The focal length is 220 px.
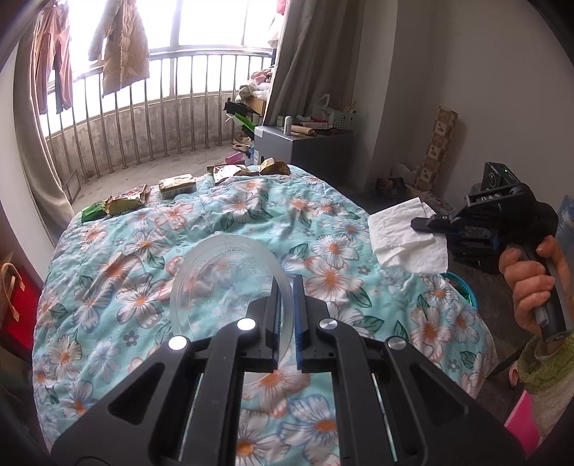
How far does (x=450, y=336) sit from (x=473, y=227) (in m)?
0.13

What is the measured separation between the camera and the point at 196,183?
0.41m

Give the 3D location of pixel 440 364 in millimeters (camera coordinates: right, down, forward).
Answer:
(166, 148, 163)

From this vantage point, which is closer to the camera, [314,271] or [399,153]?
[314,271]

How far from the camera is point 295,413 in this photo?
13.4 centimetres

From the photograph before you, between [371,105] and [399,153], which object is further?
[399,153]

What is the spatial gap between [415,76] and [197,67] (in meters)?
1.95

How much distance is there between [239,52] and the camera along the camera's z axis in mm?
1690

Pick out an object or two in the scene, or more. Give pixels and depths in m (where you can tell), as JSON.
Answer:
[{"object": "clear round glass plate", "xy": [215, 276]}, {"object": "crinkled gold foil wrapper", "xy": [127, 203], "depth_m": 0.337}, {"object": "crumpled white paper tissue", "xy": [395, 237], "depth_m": 0.224}, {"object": "small gold-printed box", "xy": [178, 185], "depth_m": 0.393}, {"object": "green wrapper", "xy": [92, 212]}]

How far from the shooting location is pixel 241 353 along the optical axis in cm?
6.2

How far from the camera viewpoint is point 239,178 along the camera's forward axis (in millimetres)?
423

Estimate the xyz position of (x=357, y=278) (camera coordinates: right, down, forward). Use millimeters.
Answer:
(87, 63, 263)

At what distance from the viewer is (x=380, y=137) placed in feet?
4.55

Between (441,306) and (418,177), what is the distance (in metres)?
1.66

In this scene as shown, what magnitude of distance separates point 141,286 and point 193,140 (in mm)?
2218

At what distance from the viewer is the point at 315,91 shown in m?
1.33

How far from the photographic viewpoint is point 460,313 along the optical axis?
21.7 cm

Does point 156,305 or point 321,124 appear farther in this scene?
point 321,124
